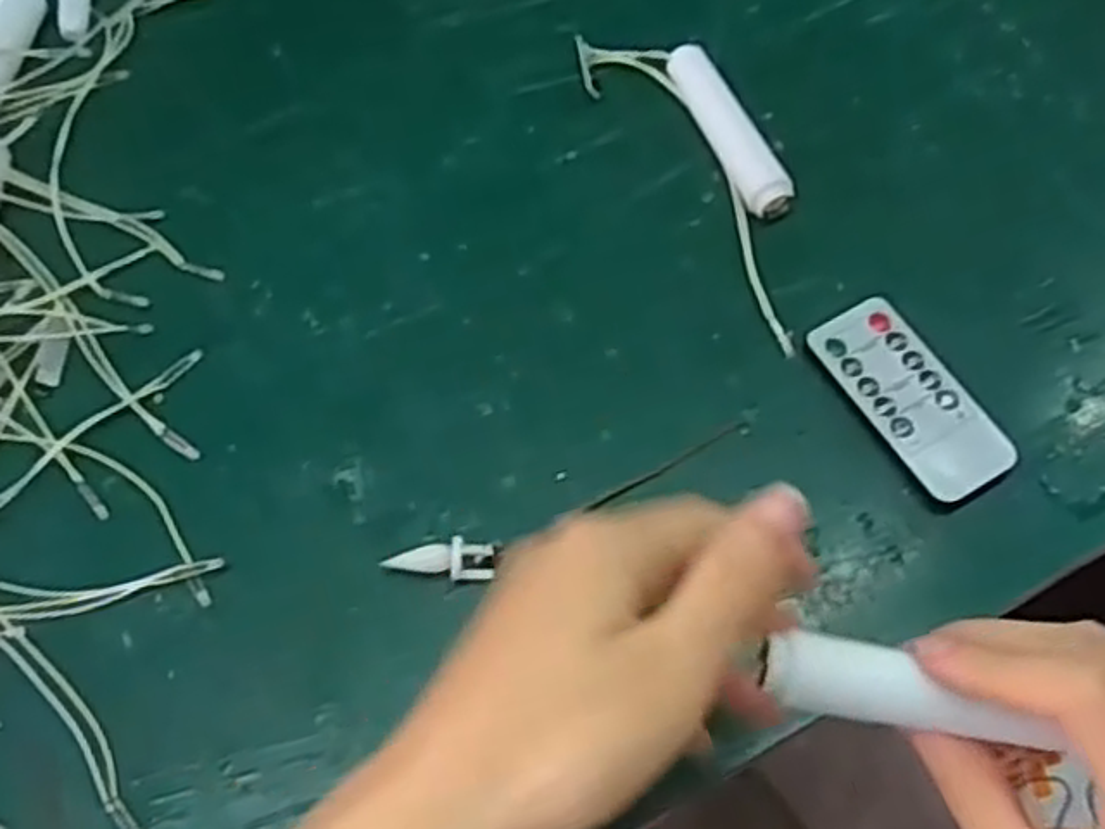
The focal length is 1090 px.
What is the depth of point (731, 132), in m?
0.457
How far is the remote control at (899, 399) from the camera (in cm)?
40.9
